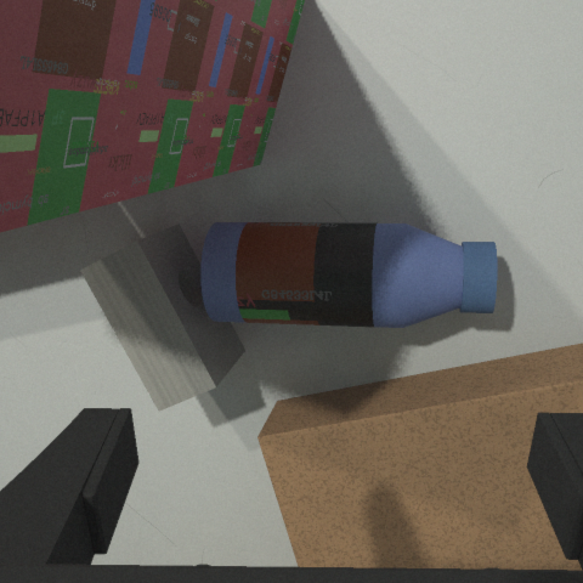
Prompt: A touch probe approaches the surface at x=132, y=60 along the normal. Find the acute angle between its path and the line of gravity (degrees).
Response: 90

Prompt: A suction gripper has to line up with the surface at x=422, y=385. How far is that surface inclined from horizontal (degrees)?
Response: 90

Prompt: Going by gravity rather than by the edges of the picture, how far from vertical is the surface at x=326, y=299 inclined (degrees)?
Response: 76

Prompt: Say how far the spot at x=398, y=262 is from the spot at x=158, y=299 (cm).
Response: 10.2

